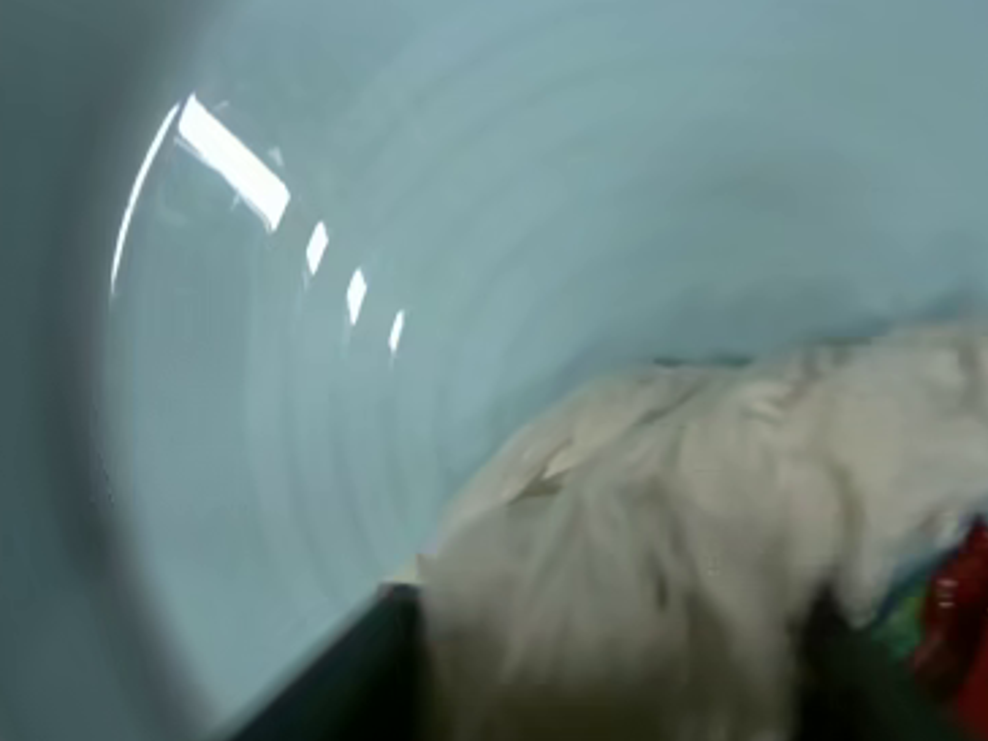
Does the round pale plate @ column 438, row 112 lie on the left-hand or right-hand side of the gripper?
left

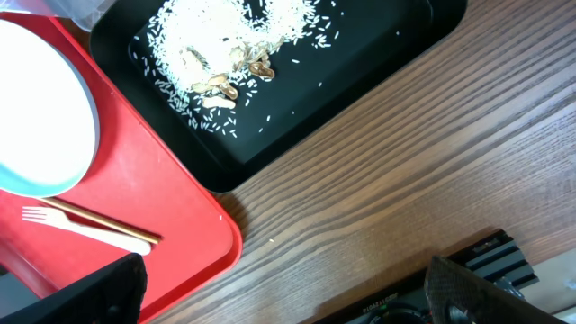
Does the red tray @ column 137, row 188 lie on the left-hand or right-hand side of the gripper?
left

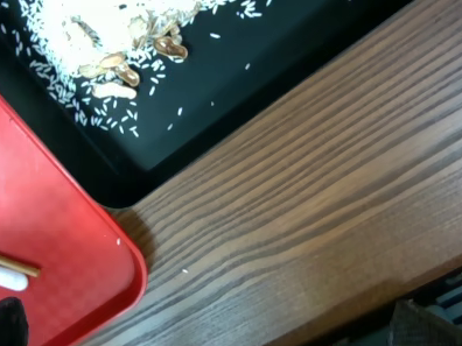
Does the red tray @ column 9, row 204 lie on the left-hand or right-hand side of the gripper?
left

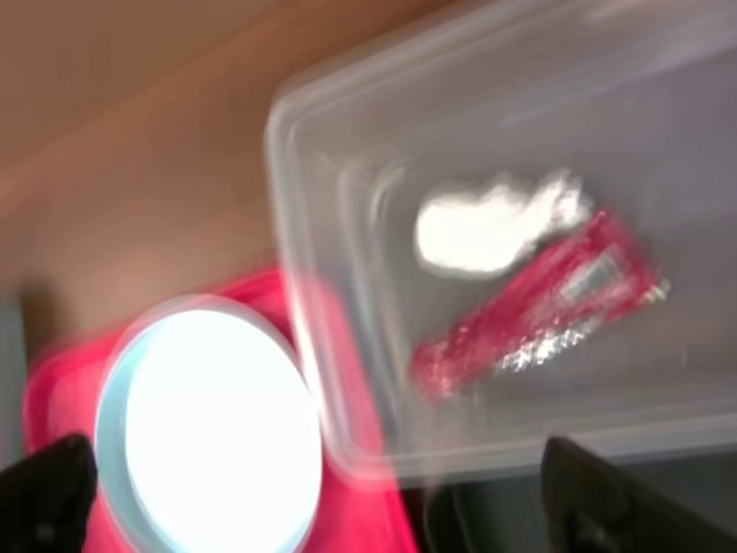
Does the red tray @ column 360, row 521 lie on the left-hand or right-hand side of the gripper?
right

